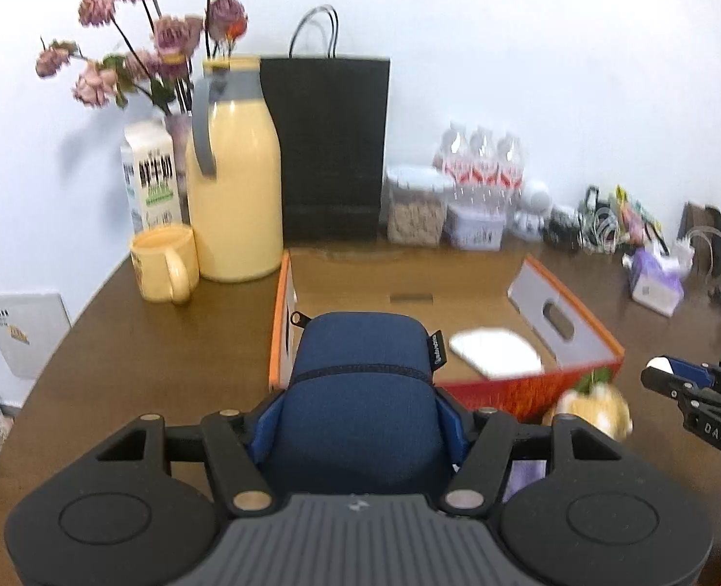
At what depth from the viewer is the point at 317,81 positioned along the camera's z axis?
0.508 meters

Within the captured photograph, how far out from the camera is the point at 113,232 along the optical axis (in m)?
0.675

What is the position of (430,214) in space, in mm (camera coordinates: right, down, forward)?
(123, -138, 619)

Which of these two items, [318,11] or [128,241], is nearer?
[318,11]

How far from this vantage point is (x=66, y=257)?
2.224 feet

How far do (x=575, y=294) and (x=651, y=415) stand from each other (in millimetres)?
272

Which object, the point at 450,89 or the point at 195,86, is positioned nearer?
the point at 195,86

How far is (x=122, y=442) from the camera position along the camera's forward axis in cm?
7.3

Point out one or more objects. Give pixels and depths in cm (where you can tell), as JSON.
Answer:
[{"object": "yellow jug", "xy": [234, 185], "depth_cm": 43.5}, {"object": "white flat packet", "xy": [496, 353], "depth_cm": 37.1}, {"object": "navy pouch", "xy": [360, 394]}, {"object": "box", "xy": [542, 399], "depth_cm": 28.2}, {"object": "worktop", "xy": [144, 370], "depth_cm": 33.3}]

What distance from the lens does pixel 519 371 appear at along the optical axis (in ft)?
1.142

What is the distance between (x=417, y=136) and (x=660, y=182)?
2.596 ft

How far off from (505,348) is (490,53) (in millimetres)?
605

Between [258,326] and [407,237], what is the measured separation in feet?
1.109

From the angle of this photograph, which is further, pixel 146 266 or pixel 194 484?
pixel 146 266

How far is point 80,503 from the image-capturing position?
44 millimetres

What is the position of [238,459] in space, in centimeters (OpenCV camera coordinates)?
(-2.7, 3.7, 7.2)

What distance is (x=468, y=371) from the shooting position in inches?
14.45

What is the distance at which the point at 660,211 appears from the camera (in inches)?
32.47
